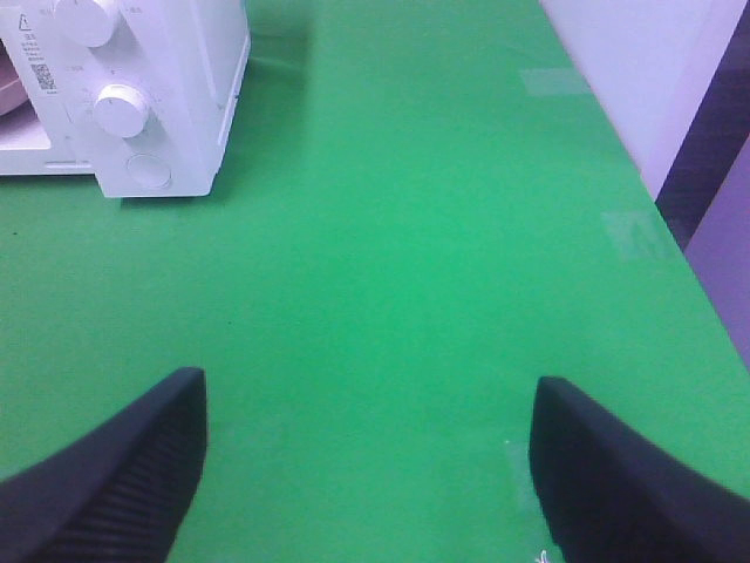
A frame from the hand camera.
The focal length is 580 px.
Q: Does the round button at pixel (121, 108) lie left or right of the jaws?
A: To bring the tool in line with the round button at pixel (121, 108), nudge it left.
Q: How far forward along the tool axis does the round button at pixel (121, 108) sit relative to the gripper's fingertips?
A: For the fingertips to be even with the round button at pixel (121, 108), the arm must advance 352 mm.
